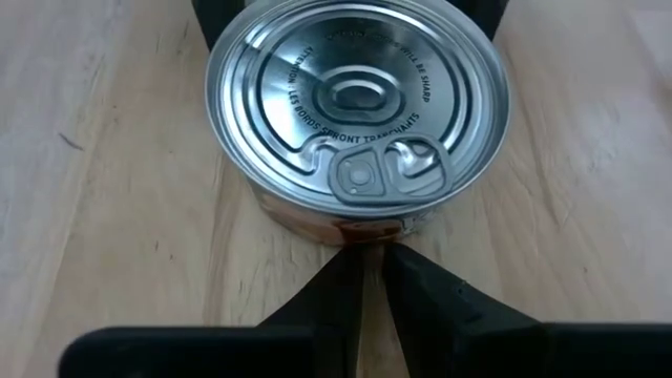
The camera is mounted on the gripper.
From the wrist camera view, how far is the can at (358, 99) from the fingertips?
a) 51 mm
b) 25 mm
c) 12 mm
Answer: a) 51 mm
